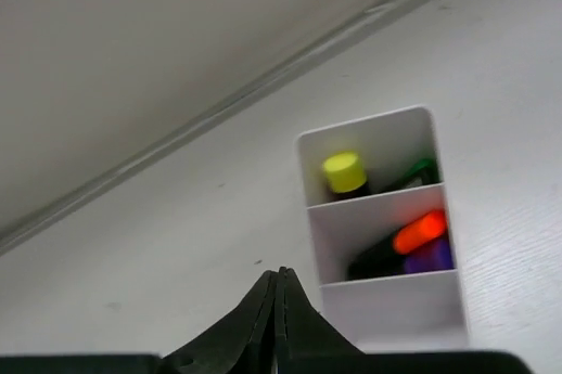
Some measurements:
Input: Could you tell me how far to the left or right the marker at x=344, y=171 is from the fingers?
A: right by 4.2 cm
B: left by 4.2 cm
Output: A
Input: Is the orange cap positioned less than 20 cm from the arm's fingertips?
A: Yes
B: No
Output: A
